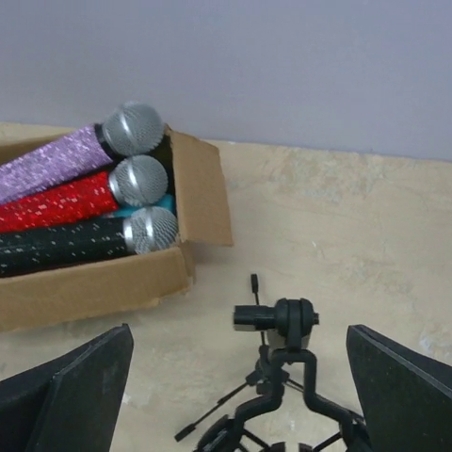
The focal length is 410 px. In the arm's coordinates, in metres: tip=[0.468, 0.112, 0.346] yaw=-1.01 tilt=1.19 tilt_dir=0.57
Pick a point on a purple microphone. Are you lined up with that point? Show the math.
Purple microphone: pixel (128, 136)
Where the gripper would land if lowered vertically: (245, 397)
Error right in the picture ≈ -0.106 m
Error up in the picture ≈ 0.213 m
Picture right, in the arm's axes = (cos(yaw), sin(yaw)) = (cos(-1.01), sin(-1.01)) = (0.532, -0.847)
Picture up, in the arm's axes = (-sin(yaw), cos(yaw)) = (0.847, 0.532)
Move = error right × picture right + error up × picture up = -0.106 × (0.532, -0.847) + 0.213 × (0.847, 0.532) = (0.124, 0.203) m
Target = tip + move = (0.468, 0.112) + (0.124, 0.203) = (0.592, 0.315) m
Distance to move = √(0.124² + 0.203²) = 0.238 m
Lined up (within 0.02 m)? 0.238 ≥ 0.02, so no
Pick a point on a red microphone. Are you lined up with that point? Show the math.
Red microphone: pixel (134, 185)
Where the gripper would land if lowered vertically: (245, 397)
Error right in the picture ≈ -0.101 m
Error up in the picture ≈ 0.172 m
Picture right, in the arm's axes = (cos(yaw), sin(yaw)) = (cos(-1.01), sin(-1.01)) = (0.532, -0.847)
Picture up, in the arm's axes = (-sin(yaw), cos(yaw)) = (0.847, 0.532)
Move = error right × picture right + error up × picture up = -0.101 × (0.532, -0.847) + 0.172 × (0.847, 0.532) = (0.092, 0.177) m
Target = tip + move = (0.468, 0.112) + (0.092, 0.177) = (0.560, 0.289) m
Distance to move = √(0.092² + 0.177²) = 0.199 m
Lined up (within 0.02 m)? 0.199 ≥ 0.02, so no
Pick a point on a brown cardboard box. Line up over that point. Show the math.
Brown cardboard box: pixel (95, 289)
Where the gripper would land if lowered vertically: (245, 397)
Error right in the picture ≈ -0.139 m
Error up in the picture ≈ 0.086 m
Picture right, in the arm's axes = (cos(yaw), sin(yaw)) = (cos(-1.01), sin(-1.01)) = (0.532, -0.847)
Picture up, in the arm's axes = (-sin(yaw), cos(yaw)) = (0.847, 0.532)
Move = error right × picture right + error up × picture up = -0.139 × (0.532, -0.847) + 0.086 × (0.847, 0.532) = (-0.001, 0.163) m
Target = tip + move = (0.468, 0.112) + (-0.001, 0.163) = (0.467, 0.275) m
Distance to move = √((-0.001)² + 0.163²) = 0.163 m
Lined up before the move (within 0.02 m)? 0.163 ≥ 0.02, so no
